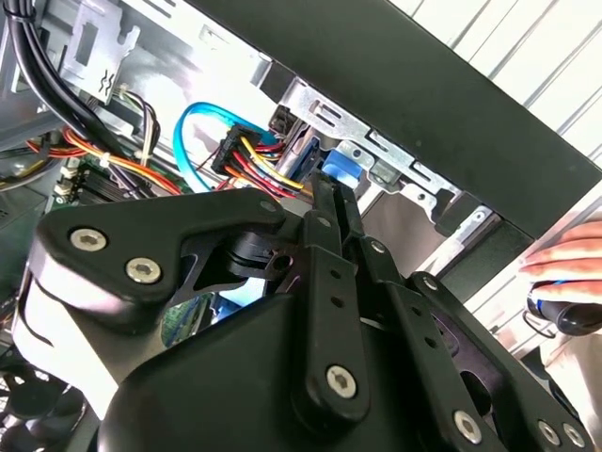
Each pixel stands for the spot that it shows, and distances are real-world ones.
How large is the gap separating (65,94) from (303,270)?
7.14 inches

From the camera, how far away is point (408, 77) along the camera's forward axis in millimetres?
129

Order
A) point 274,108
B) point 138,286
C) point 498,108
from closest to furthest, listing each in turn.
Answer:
point 138,286
point 498,108
point 274,108

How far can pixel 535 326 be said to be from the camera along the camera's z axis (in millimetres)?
400

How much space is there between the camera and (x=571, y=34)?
0.275 metres

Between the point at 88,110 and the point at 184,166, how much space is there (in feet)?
0.338

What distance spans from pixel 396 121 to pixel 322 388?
10.4cm

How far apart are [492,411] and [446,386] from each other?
29 millimetres

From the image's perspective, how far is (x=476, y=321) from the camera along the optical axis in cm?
11.1

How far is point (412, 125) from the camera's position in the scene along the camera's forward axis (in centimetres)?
13.6

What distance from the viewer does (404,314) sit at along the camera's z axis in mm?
92

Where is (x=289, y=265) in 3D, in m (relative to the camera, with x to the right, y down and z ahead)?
(-0.003, 0.013, 0.115)

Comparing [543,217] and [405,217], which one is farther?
[405,217]

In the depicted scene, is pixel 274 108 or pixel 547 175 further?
pixel 274 108

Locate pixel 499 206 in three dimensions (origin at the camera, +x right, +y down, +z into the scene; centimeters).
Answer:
(8.1, -0.7, 15.0)

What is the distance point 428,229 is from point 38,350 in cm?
18.4

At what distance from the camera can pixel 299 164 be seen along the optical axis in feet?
0.576

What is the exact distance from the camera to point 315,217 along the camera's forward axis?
0.121m

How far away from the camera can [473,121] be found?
0.134 metres

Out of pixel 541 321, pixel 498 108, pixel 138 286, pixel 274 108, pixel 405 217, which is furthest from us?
pixel 541 321

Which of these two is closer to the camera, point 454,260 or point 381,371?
point 381,371

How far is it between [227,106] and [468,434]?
0.293 meters

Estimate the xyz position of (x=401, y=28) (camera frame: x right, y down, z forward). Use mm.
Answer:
(33, -64, 122)
